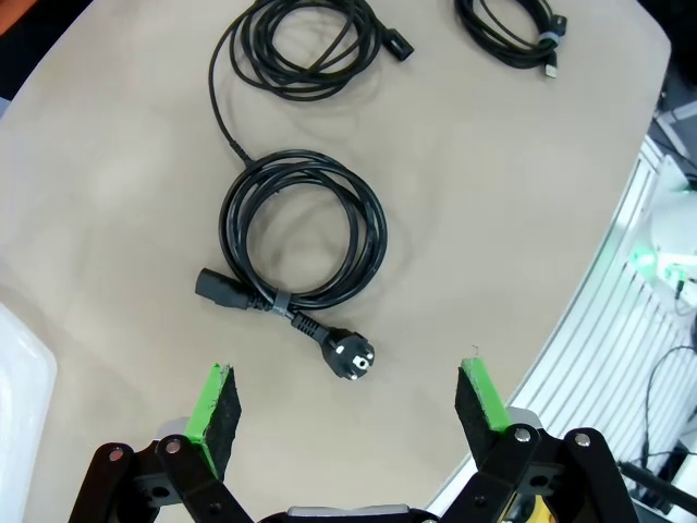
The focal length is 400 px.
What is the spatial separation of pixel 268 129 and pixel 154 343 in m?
0.21

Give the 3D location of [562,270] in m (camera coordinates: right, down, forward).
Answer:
(0.212, 0.002, 0.350)

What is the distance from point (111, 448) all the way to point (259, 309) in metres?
0.22

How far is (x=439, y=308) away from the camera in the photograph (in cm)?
33.6

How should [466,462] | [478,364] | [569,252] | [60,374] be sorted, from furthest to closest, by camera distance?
1. [466,462]
2. [569,252]
3. [60,374]
4. [478,364]

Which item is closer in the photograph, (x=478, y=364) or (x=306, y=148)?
(x=478, y=364)

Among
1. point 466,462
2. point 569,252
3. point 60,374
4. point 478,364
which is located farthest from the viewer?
point 466,462

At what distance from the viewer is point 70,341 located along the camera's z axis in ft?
0.98

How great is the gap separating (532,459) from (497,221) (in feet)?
0.93

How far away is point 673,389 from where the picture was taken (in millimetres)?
547

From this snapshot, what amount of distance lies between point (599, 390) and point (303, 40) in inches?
24.84

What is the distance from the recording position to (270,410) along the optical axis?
31.9cm

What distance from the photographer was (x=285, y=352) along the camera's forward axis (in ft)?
1.05

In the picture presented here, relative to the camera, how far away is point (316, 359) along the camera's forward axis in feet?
1.06

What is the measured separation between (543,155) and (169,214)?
35.4cm

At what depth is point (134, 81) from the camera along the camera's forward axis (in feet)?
1.00

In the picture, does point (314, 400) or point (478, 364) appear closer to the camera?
point (478, 364)

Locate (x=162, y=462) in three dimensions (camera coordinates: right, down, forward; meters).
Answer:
(-0.048, 0.051, 0.087)

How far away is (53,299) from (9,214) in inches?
4.20

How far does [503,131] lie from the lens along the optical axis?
0.34 meters

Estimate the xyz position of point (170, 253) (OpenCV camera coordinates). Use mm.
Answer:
(-148, -13, 310)

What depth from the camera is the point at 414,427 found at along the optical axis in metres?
0.33
